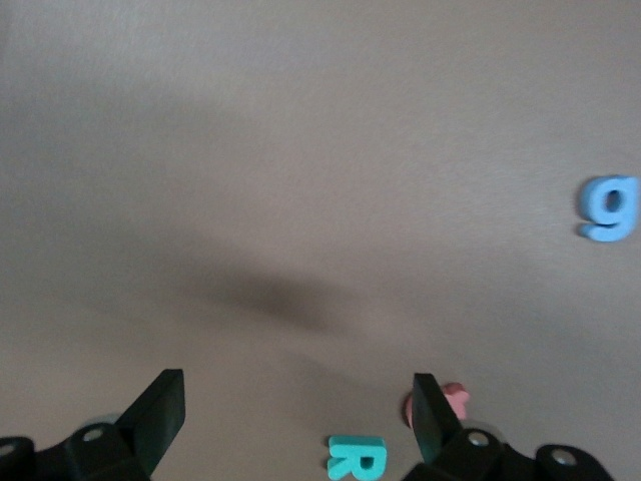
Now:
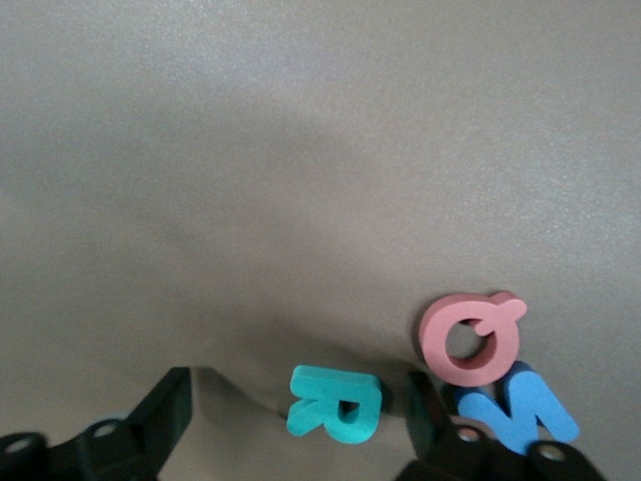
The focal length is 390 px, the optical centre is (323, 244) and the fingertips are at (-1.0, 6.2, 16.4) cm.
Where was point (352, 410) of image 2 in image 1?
[369, 462]
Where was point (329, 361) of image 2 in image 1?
[352, 430]
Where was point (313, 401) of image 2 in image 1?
[344, 459]
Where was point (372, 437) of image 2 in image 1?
[381, 476]
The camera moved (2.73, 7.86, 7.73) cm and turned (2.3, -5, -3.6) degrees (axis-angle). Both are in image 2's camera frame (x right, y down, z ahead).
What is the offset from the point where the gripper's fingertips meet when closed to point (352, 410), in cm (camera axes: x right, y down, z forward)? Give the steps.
Same point in image 1: (369, 462)
Lens distortion: small
With the camera's turn undone = (369, 462) rotated by (-2.3, 5, 3.6) degrees = (391, 490)
Shift in y = 490 - 410 = 80 px
Pixels from centre = 490 - 244 = 246 px
Depth = (focal length × move down - pixels from centre × move ahead) / shift = (390 × 7.86 - 246 × 7.73) / 80 = (3065.4 - 1901.58) / 80 = 1163.82 / 80 = 14.5 cm
Right of the camera = (x - centre x) × depth / focal length = (352 - 323) × 14.5 / 390 = 1.1 cm
Down from the camera = (y - centre y) × depth / focal length = (410 - 244) × 14.5 / 390 = 6.2 cm
From the fingertips = (right, down, depth) - fingertips = (1.1, 6.2, 14.5) - (-1.0, 6.2, 16.4) = (2.1, 0.0, -1.9) cm
If I closed now, would that point be between the fingertips? maybe
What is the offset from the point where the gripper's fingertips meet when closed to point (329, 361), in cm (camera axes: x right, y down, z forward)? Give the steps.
Same point in image 1: (352, 430)
Lens distortion: small
With the camera's turn undone = (352, 430) rotated by (-2.3, 5, 3.6) degrees = (375, 454)
Shift in y = 454 - 361 = 93 px
Pixels from centre = 454 - 244 = 210 px
Depth = (focal length × move down - pixels from centre × move ahead) / shift = (390 × 7.86 - 210 × 7.73) / 93 = (3065.4 - 1623.3) / 93 = 1442.1 / 93 = 15.5 cm
Right of the camera = (x - centre x) × depth / focal length = (329 - 323) × 15.5 / 390 = 0.2 cm
Down from the camera = (y - centre y) × depth / focal length = (361 - 244) × 15.5 / 390 = 4.7 cm
From the fingertips = (right, down, depth) - fingertips = (0.2, 4.7, 15.5) - (-1.0, 6.2, 16.4) = (1.2, -1.5, -0.9) cm
If I closed now, would that point be between the fingertips? maybe
